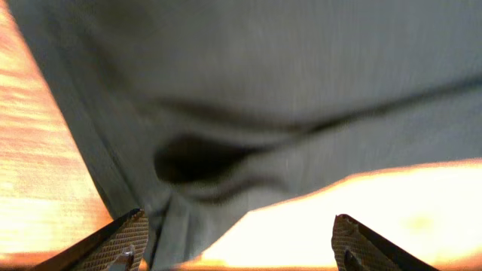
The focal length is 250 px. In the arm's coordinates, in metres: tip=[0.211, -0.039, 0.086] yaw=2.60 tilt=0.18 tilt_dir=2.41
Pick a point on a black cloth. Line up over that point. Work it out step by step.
Black cloth: pixel (236, 101)
Where the gripper would land: (217, 120)
Error right in the image ≈ 0.014 m
Error up in the image ≈ 0.014 m
Image right, in the arm's axes = (cos(yaw), sin(yaw)) = (cos(2.60), sin(2.60)) = (-0.857, 0.516)
Image up, in the arm's axes = (-sin(yaw), cos(yaw)) = (-0.516, -0.857)
Move = error right × image right + error up × image up = 0.014 × (-0.857, 0.516) + 0.014 × (-0.516, -0.857) = (-0.019, -0.005) m
Goal = tip + move = (0.211, -0.039) + (-0.019, -0.005) = (0.192, -0.044) m
Distance to move = √((-0.019)² + (-0.005)²) = 0.01965 m
Lined up already (within 0.02 m)? 0.01965 < 0.02, so yes
